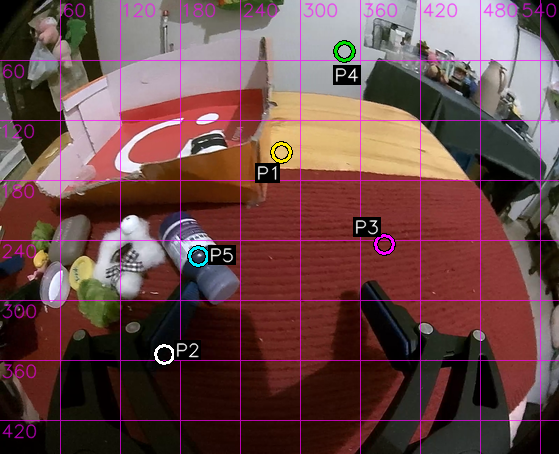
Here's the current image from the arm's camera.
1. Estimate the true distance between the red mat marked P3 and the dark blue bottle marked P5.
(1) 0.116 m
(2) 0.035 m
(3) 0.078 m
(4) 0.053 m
(1) 0.116 m
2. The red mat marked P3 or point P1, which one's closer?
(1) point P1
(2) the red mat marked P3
(2) the red mat marked P3
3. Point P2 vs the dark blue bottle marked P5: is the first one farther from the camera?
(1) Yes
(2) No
(2) No
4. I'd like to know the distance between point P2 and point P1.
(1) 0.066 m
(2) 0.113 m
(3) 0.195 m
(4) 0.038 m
(3) 0.195 m
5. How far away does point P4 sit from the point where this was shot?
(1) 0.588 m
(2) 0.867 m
(2) 0.867 m
